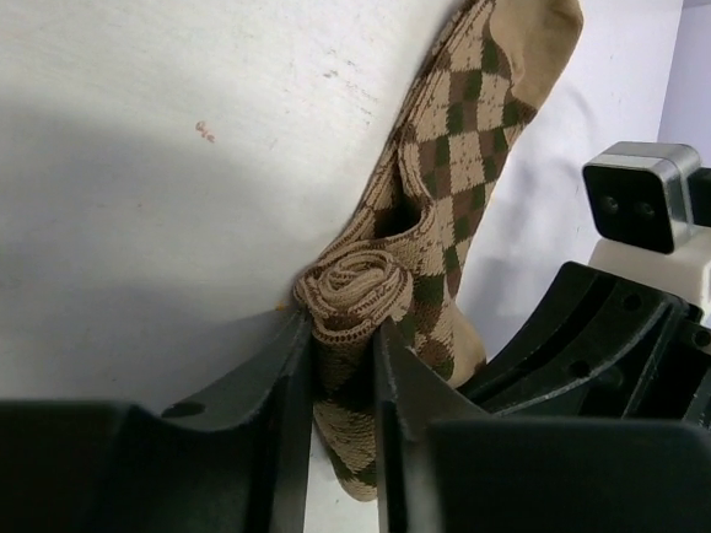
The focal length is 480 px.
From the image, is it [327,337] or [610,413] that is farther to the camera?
[610,413]

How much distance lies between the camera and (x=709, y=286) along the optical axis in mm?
189

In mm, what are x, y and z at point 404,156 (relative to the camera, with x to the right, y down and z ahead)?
(18, -39, 172)

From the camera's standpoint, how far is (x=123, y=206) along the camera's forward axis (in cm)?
10.8

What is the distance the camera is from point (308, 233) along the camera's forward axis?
15.4cm

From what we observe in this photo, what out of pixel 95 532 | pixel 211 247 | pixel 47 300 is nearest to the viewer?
pixel 95 532

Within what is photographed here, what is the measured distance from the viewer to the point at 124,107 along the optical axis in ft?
0.343

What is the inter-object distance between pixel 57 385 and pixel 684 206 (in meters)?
0.223

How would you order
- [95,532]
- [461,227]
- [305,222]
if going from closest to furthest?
[95,532], [305,222], [461,227]

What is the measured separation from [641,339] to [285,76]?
15.7cm

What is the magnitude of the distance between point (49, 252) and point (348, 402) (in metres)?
0.088

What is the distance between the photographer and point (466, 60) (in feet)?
0.617

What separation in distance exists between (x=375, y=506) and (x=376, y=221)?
0.424ft

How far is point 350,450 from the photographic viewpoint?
157 millimetres

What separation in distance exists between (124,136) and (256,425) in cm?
7.4

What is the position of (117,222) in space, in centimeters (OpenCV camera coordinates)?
(-5.3, -1.0, 10.8)

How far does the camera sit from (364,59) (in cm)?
15.9

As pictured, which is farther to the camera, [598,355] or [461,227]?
[461,227]

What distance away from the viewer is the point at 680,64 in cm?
59.5

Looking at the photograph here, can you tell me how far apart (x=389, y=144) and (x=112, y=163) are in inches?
3.92

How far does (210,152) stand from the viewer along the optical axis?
122mm

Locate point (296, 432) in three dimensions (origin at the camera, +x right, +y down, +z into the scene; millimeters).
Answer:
(-12, 34, 98)

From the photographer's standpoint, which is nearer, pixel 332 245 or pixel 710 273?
pixel 332 245
